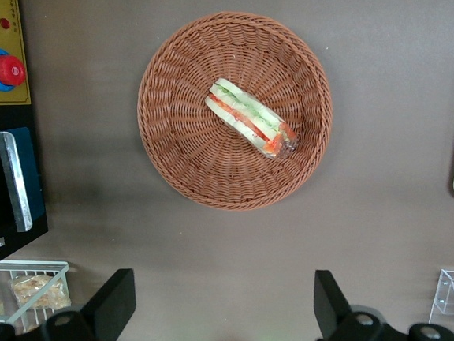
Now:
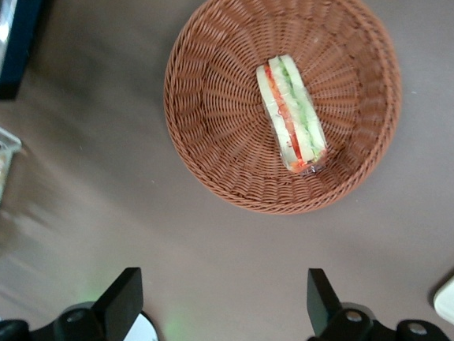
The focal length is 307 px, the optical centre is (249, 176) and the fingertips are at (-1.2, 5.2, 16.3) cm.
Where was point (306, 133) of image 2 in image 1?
[261, 120]
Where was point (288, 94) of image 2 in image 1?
[235, 102]
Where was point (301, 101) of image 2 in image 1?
[246, 102]
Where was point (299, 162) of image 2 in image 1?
[270, 143]
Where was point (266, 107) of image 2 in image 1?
[226, 122]
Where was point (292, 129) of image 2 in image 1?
[251, 124]
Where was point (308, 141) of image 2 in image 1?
[266, 125]
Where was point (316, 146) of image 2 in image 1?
[273, 124]
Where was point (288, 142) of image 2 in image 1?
[253, 134]
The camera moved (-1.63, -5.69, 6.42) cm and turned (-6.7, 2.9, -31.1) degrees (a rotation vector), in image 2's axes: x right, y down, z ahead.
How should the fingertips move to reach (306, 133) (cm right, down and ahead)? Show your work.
In image 1: (261, 120)
Lens distortion: small
With the camera's turn undone = (261, 120) rotated by (6.7, -2.9, 31.1) degrees = (284, 95)
Disparity in y = 95 − 133 = -38 px
Pixels from centre = 95 − 176 = -81 px
Depth = (focal length × move down − pixels from centre × move ahead) ÷ disparity = (307 × (-5.69) − (-81) × 6.42) ÷ (-38) = (-1746.83 − (-520.02)) ÷ (-38) = -1226.81 ÷ (-38) = 32.3 cm
Right of the camera = (x − centre x) × depth ÷ focal length = (306 − 249) × 32.3 ÷ 307 = 6.0 cm
Down from the camera = (y − centre y) × depth ÷ focal length = (133 − 176) × 32.3 ÷ 307 = -4.5 cm
From the fingertips = (right, down, depth) − fingertips = (6.0, -4.5, 32.3) − (-1.2, 5.2, 16.3) = (7.2, -9.7, 16.0) cm
Between the fingers? no
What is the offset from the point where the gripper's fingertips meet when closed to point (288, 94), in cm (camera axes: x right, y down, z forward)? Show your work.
In image 1: (235, 102)
Lens distortion: small
With the camera's turn undone = (235, 102) rotated by (6.7, -2.9, 31.1) degrees = (271, 64)
Disparity in y = 64 − 94 = -30 px
Pixels from centre = 64 − 176 = -112 px
Depth = (focal length × move down − pixels from centre × move ahead) ÷ disparity = (307 × (-5.69) − (-112) × 6.42) ÷ (-30) = (-1746.83 − (-719.04)) ÷ (-30) = -1027.79 ÷ (-30) = 34.3 cm
Right of the camera = (x − centre x) × depth ÷ focal length = (288 − 249) × 34.3 ÷ 307 = 4.4 cm
Down from the camera = (y − centre y) × depth ÷ focal length = (94 − 176) × 34.3 ÷ 307 = -9.2 cm
From the fingertips = (right, down, depth) − fingertips = (4.4, -9.2, 34.3) − (-1.2, 5.2, 16.3) = (5.6, -14.4, 18.0) cm
Between the fingers? no
